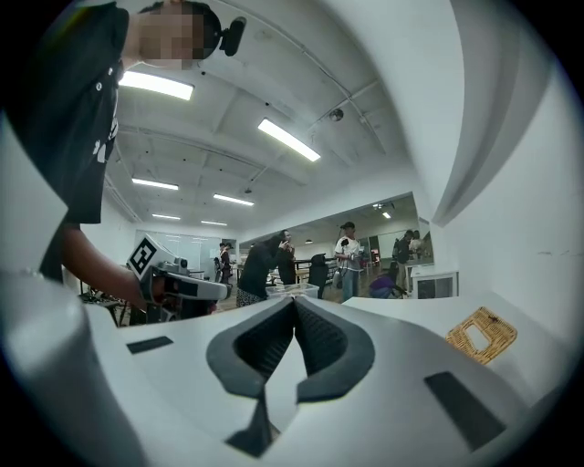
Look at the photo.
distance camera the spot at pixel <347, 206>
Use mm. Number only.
3113
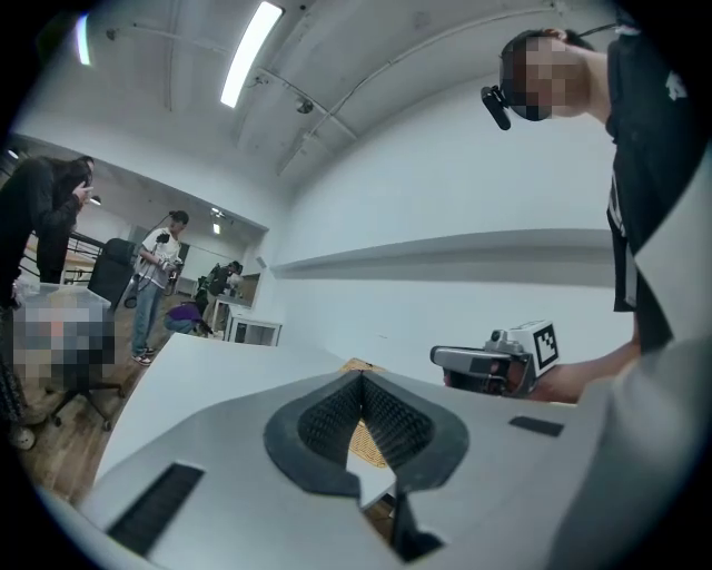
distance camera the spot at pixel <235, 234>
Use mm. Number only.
5374
